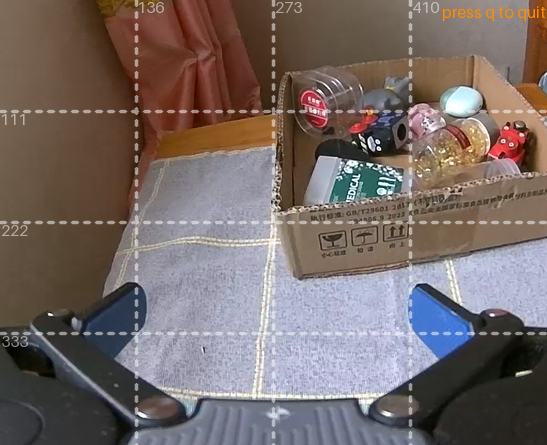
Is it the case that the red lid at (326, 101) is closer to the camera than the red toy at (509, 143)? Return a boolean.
false
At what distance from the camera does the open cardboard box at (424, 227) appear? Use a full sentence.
From the viewpoint of this photo, the open cardboard box at (424, 227) is 297 millimeters away.
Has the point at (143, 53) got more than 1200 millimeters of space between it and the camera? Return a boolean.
false
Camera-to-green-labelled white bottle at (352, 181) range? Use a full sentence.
Along the camera's viewing axis, the green-labelled white bottle at (352, 181) is 327 millimeters out.
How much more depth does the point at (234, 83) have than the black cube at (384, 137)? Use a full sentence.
The extra depth of the point at (234, 83) over the black cube at (384, 137) is 444 millimeters.
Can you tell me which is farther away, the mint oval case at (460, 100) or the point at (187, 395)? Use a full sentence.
Between the mint oval case at (460, 100) and the point at (187, 395), the one lying at greater depth is the mint oval case at (460, 100).
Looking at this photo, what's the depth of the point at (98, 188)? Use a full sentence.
The point at (98, 188) is at a depth of 684 millimeters.
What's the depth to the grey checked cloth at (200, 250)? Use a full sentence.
The camera is separated from the grey checked cloth at (200, 250) by 380 millimeters.
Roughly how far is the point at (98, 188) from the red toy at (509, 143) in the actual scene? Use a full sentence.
Measured point to point, the point at (98, 188) and the red toy at (509, 143) are 639 millimeters apart.
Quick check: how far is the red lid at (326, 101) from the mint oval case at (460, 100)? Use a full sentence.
The 3D distance between the red lid at (326, 101) and the mint oval case at (460, 100) comes to 168 millimeters.
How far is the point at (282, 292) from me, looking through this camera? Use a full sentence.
The range from the camera to the point at (282, 292) is 335 millimeters.
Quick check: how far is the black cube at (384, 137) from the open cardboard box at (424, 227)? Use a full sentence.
The real-world distance between the black cube at (384, 137) and the open cardboard box at (424, 227) is approximately 125 millimeters.
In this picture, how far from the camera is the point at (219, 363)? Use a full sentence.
The point at (219, 363) has a depth from the camera of 298 millimeters.
